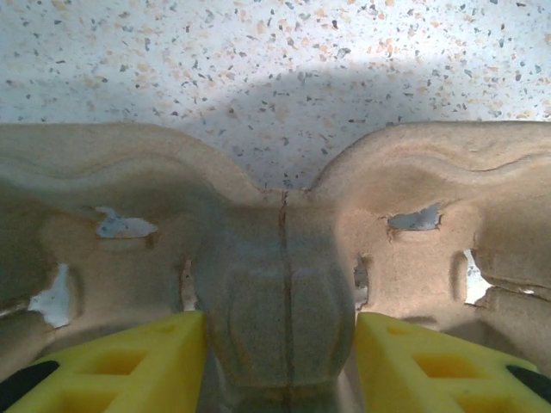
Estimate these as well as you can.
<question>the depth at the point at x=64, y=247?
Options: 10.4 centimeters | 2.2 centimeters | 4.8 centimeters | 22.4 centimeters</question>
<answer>10.4 centimeters</answer>
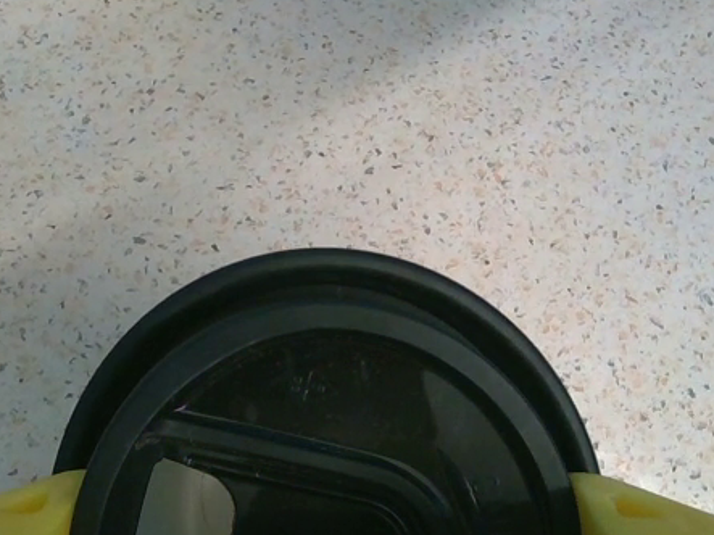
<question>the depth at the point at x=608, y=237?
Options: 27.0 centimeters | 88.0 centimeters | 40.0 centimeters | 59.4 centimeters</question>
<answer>27.0 centimeters</answer>
